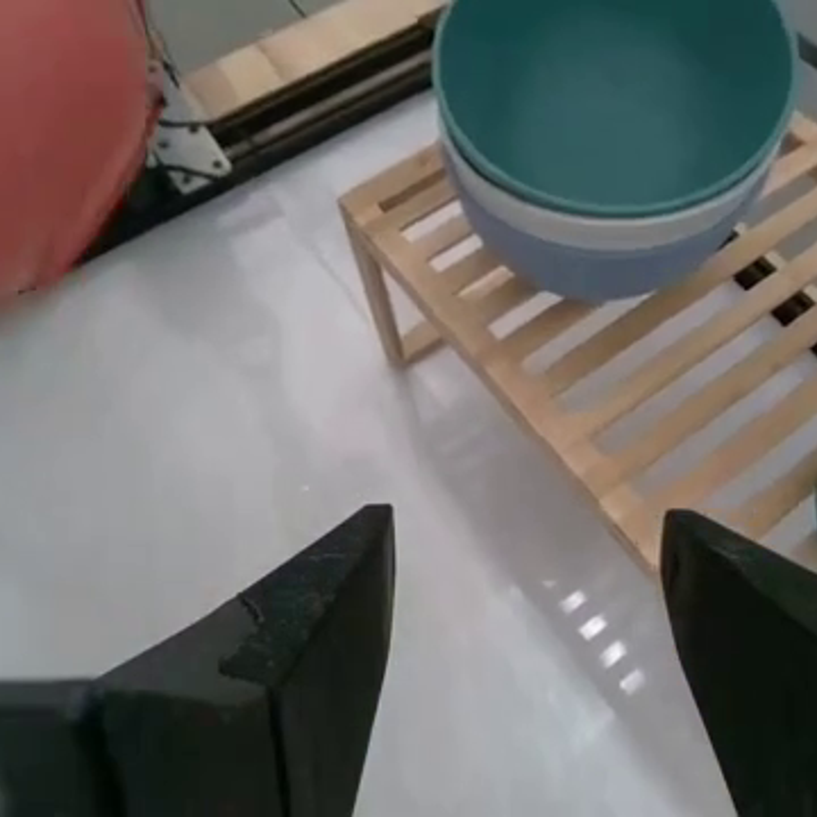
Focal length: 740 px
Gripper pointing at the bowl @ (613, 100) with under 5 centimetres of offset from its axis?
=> no
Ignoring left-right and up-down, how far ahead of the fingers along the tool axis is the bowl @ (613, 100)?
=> Something like 28 centimetres.
